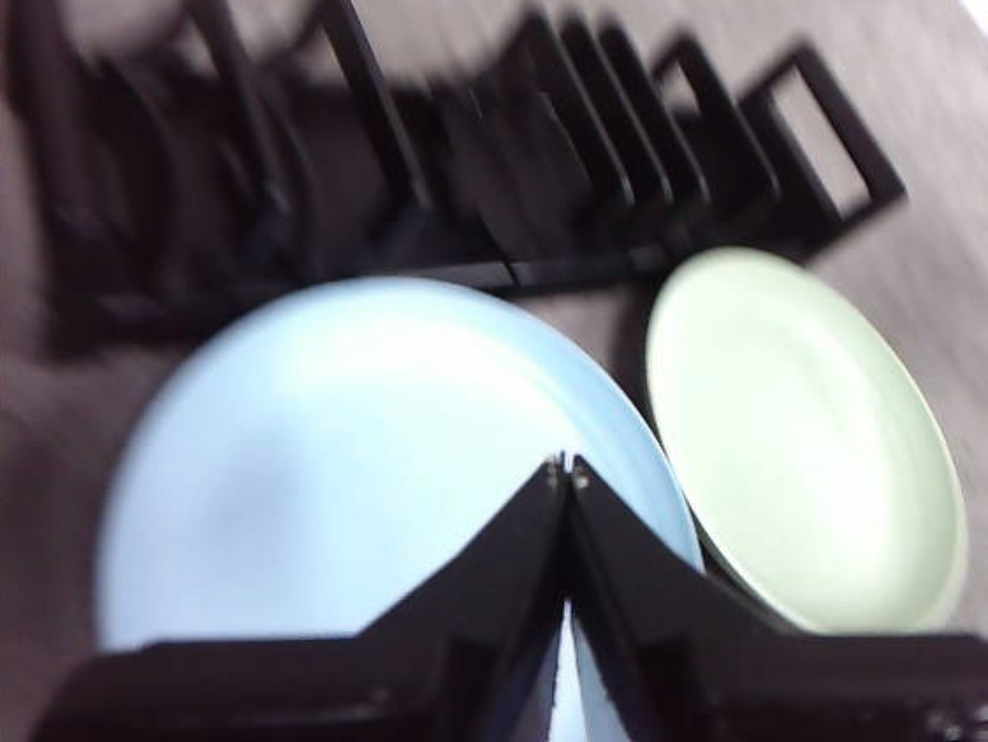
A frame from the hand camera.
my fingertips and the green plate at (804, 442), less than 20 centimeters apart?
Answer:
No
